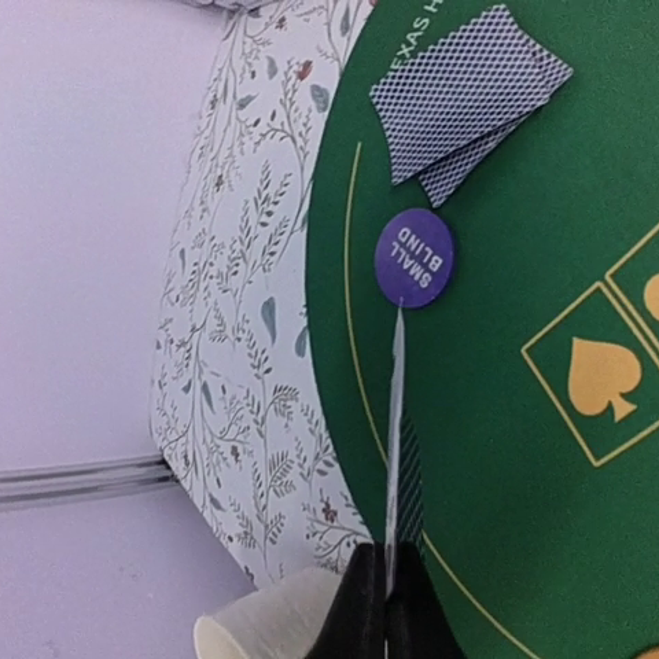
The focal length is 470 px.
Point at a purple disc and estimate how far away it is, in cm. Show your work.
Location: (413, 247)
Edge pixels: (414, 209), (414, 308)
Size in the image = 308 - 209 = 99 px
True size ≈ 4.6 cm
Distance from the camera = focal length · true size / size in the image = 470 · 4.6 / 99 = 21.8 cm
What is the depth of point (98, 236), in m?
0.38
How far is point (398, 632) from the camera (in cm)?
6.1
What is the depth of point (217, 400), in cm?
36.0
